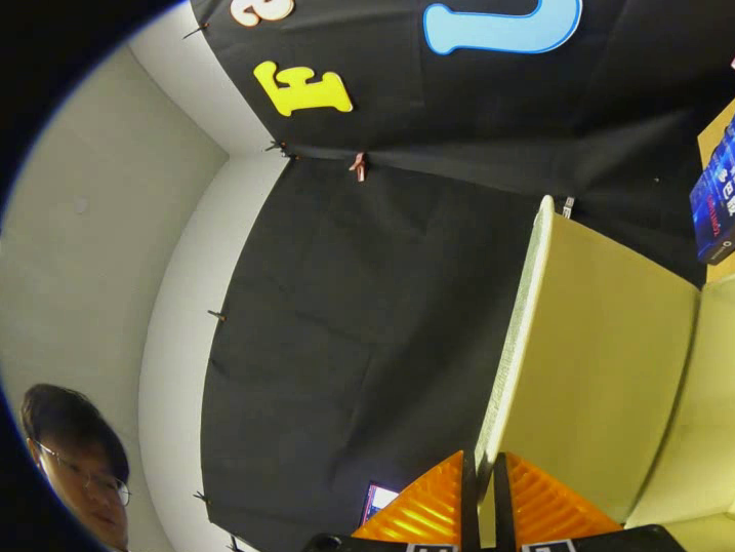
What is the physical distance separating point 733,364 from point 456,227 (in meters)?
0.90

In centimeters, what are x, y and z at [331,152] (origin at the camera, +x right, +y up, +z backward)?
(-18.2, 56.8, -129.4)

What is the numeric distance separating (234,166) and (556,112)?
6.795 ft

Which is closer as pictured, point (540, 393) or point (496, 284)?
point (540, 393)

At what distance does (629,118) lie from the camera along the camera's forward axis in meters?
0.55

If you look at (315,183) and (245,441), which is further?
(315,183)

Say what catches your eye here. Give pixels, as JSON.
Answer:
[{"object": "person", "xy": [80, 466]}]

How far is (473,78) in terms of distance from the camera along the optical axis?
0.68m

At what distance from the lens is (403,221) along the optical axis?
1066 mm

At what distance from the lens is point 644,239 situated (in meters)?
0.69

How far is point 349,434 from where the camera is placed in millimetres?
876

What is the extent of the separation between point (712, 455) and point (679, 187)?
908 mm

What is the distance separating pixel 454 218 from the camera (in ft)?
3.26

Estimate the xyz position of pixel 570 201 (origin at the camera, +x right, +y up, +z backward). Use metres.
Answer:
(0.570, 0.272, -0.837)

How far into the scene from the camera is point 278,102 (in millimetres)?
1045

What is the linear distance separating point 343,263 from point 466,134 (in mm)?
588

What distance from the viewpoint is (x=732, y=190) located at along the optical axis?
0.786ft

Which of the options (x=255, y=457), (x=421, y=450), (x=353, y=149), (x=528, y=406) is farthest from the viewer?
(x=353, y=149)
